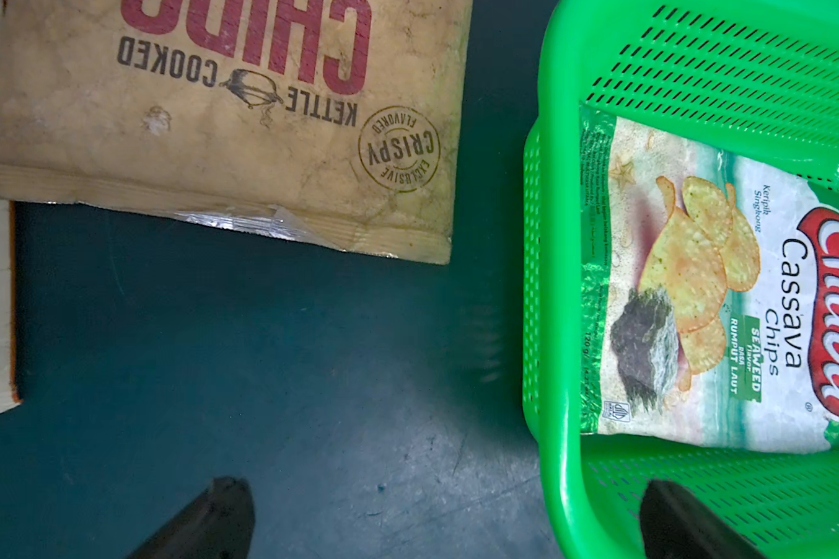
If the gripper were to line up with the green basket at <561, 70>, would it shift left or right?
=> right
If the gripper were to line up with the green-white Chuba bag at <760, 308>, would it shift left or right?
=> right
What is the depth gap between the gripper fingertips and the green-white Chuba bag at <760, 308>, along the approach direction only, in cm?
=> about 17.3 centimeters
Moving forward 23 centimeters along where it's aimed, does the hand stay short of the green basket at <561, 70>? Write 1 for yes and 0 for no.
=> 0
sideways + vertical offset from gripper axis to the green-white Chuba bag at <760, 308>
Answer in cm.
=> 20.7 centimeters right; 5.7 centimeters down
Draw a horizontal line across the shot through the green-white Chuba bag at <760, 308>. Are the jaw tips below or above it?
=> below
